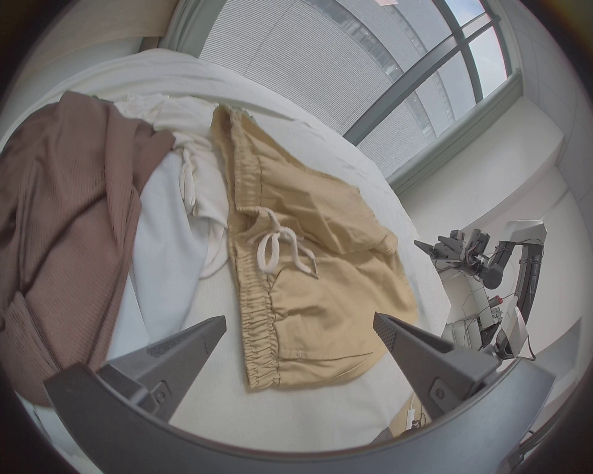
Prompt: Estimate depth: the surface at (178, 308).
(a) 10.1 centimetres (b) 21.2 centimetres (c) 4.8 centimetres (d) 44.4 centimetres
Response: (a) 10.1 centimetres

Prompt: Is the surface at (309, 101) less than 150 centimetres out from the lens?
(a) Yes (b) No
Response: (a) Yes

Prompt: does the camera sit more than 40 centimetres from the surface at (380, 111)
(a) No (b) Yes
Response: (b) Yes

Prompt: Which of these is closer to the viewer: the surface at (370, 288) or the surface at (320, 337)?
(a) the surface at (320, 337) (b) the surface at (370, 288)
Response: (a) the surface at (320, 337)

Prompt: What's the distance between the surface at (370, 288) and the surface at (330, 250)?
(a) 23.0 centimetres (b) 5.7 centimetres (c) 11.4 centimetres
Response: (c) 11.4 centimetres

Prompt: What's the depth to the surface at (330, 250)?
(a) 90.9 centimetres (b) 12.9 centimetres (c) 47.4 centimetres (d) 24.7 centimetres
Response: (d) 24.7 centimetres

